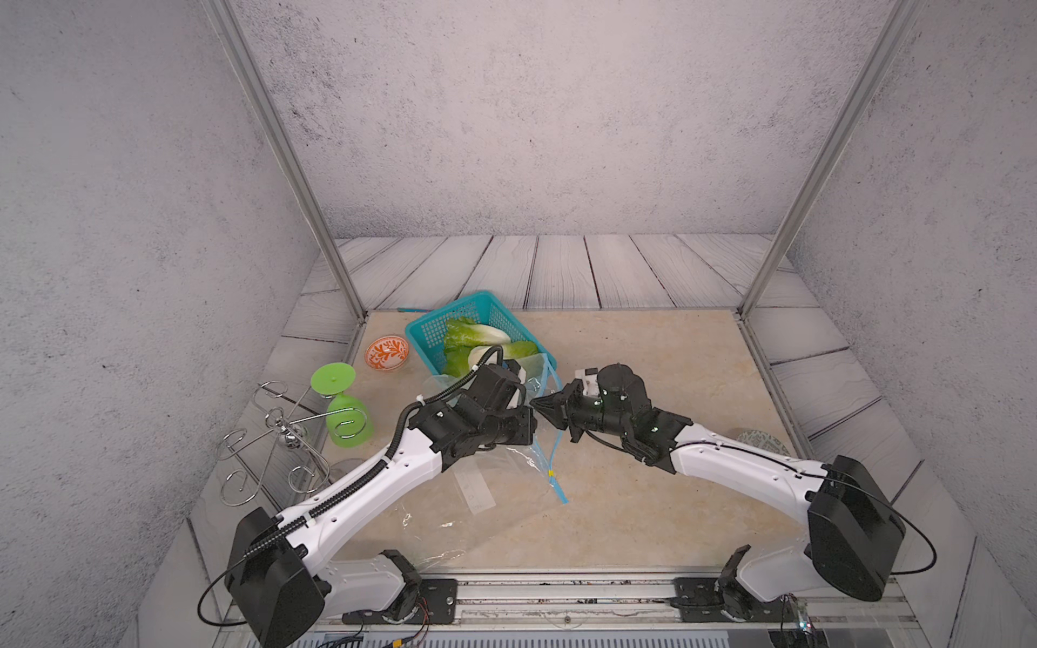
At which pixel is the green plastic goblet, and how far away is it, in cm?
(349, 423), 68.0 cm
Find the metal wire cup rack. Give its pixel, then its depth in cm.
(289, 430), 65.0 cm
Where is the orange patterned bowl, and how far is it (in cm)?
(388, 352), 111.1 cm
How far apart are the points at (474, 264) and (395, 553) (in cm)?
73.8
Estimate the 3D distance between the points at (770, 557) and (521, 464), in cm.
41.4
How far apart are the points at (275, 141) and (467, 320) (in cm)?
58.5
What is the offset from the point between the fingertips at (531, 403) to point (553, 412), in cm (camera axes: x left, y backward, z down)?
-3.8, 6.7, 0.6
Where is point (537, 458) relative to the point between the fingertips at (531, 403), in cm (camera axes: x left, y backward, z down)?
-1.2, 0.3, 10.5
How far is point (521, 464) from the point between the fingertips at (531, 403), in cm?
11.9
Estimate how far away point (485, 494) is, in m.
0.873
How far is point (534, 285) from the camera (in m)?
1.203
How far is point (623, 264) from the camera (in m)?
1.156
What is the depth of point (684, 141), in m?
0.900
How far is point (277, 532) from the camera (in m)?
0.404
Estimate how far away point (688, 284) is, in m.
1.210
